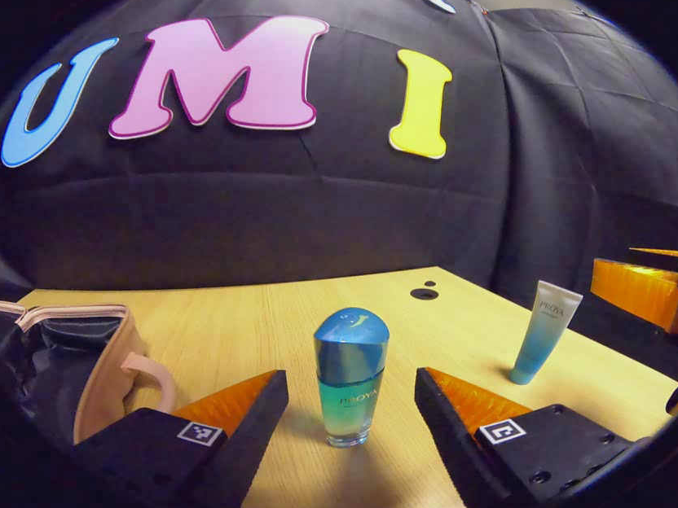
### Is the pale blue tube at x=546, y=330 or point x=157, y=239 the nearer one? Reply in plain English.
That would be the pale blue tube at x=546, y=330.

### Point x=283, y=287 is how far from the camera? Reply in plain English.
Looks like 50.0 centimeters.

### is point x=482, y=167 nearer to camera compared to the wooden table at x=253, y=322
No

